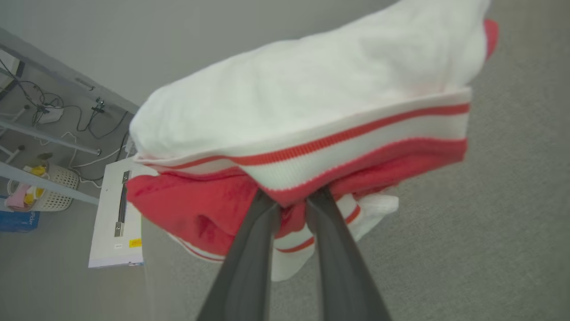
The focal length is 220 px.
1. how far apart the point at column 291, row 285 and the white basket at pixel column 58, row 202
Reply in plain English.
The distance separating the point at column 291, row 285 and the white basket at pixel column 58, row 202 is roughly 1.269 m.
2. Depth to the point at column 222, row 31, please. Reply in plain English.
From where the picture was taken, the point at column 222, row 31 is about 0.426 m away.
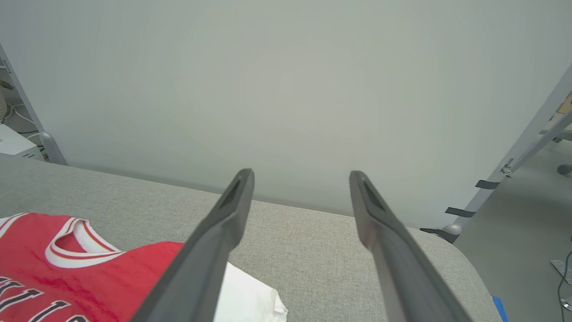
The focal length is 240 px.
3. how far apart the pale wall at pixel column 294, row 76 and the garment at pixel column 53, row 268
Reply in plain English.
The distance separating the pale wall at pixel column 294, row 76 and the garment at pixel column 53, row 268 is roughly 0.427 m.
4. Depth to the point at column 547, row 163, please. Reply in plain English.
From where the picture was taken, the point at column 547, row 163 is about 1.469 m away.
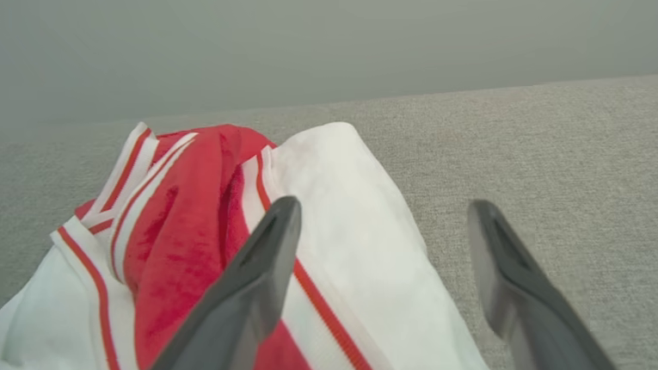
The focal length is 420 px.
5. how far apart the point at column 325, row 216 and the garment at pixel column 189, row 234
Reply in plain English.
The distance separating the point at column 325, row 216 and the garment at pixel column 189, row 234 is roughly 0.048 m.
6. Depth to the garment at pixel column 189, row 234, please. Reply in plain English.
From where the picture was taken, the garment at pixel column 189, row 234 is about 0.155 m away.
